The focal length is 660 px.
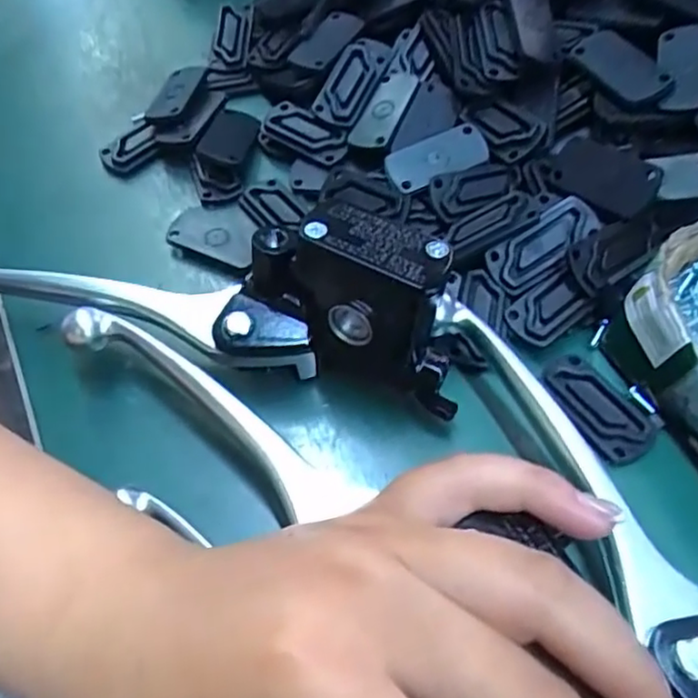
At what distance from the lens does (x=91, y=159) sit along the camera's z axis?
1.175ft

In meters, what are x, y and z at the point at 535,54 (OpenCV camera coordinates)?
(0.086, -0.136, 0.306)

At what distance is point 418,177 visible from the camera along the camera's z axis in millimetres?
309

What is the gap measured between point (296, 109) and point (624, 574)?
0.264 m

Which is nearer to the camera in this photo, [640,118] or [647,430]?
[647,430]

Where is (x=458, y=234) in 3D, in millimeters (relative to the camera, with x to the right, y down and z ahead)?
(49, -51, 296)

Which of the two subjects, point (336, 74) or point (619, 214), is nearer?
point (619, 214)

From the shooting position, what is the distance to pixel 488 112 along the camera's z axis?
32.2 centimetres

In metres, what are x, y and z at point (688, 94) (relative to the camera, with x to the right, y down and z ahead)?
(0.145, -0.109, 0.283)

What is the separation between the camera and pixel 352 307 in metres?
0.229

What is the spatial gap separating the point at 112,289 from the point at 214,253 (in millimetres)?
54

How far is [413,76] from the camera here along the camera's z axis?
33.9 centimetres

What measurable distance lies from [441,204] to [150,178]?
0.157 metres

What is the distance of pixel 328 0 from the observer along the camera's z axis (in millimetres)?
366

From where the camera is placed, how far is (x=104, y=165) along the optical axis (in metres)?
0.355

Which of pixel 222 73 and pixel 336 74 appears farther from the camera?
pixel 222 73

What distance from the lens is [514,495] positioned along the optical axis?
6.55 inches

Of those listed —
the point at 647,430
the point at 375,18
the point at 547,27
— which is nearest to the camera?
the point at 647,430

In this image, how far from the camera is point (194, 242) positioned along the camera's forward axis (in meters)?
0.314

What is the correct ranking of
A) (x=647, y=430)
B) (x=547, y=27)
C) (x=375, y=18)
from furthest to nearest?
1. (x=375, y=18)
2. (x=547, y=27)
3. (x=647, y=430)

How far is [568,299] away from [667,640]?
5.36 inches

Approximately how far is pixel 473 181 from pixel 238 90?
0.513 ft
